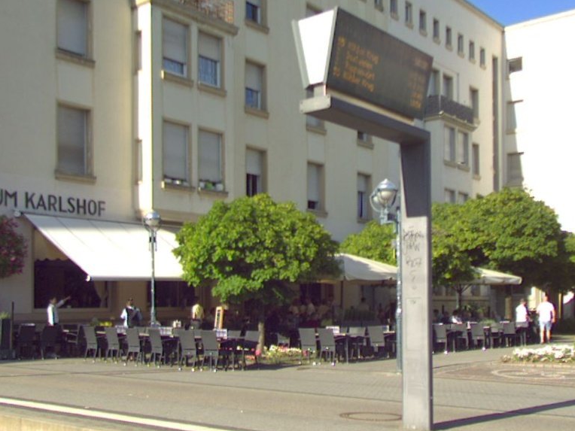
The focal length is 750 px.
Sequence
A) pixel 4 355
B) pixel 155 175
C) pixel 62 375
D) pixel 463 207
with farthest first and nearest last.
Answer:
1. pixel 463 207
2. pixel 155 175
3. pixel 4 355
4. pixel 62 375

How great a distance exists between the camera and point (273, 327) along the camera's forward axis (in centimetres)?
2263

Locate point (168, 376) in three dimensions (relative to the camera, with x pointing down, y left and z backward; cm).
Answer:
(306, 234, -1438)

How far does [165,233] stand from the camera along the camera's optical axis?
24.5 meters

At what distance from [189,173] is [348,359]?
28.0 ft

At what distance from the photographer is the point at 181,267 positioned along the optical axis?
874 inches

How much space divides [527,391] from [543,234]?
64.9 ft

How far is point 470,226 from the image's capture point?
31.6 m

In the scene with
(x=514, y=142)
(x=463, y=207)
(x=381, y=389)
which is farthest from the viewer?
(x=514, y=142)

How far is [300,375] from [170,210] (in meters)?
10.5

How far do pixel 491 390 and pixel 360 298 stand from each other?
22324mm

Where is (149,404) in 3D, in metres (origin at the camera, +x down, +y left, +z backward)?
(2.29, 1.73, -9.13)

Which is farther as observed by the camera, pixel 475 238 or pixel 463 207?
pixel 463 207

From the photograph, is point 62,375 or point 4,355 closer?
point 62,375

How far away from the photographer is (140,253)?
22.0m

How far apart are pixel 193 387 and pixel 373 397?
2.96m

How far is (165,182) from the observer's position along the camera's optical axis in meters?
24.3

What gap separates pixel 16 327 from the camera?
766 inches

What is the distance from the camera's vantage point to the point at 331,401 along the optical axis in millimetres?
9879

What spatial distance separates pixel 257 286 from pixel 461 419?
10798mm

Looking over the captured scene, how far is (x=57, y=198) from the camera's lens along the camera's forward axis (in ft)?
71.8

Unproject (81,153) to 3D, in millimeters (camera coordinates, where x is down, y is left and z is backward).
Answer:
(-1852, 6360, -23072)

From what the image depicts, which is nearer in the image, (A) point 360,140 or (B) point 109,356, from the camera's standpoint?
(B) point 109,356
